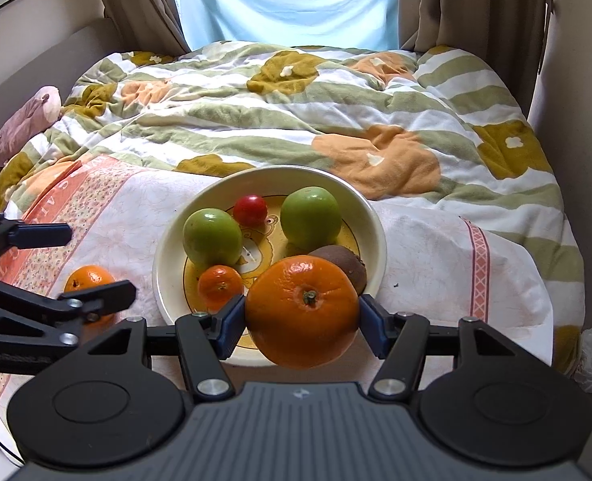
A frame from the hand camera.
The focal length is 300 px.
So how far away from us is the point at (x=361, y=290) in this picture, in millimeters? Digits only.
213
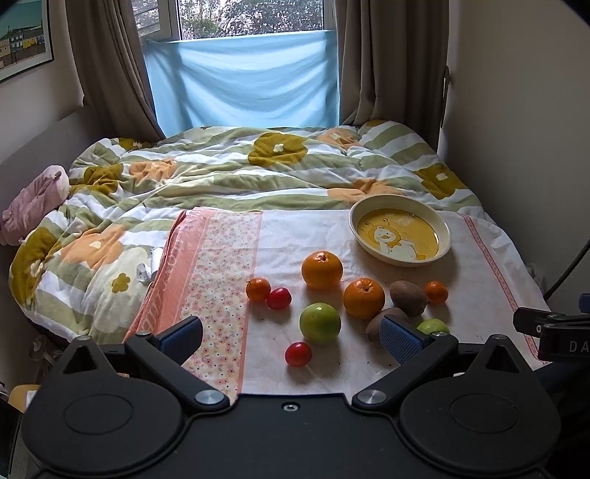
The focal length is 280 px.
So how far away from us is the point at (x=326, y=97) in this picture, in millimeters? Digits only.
1447
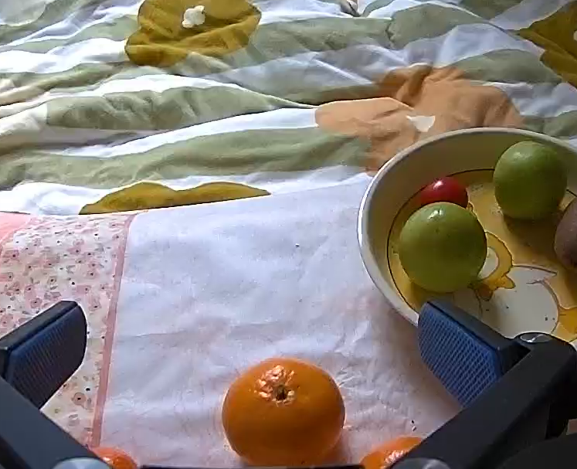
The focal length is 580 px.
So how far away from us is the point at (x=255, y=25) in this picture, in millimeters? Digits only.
895
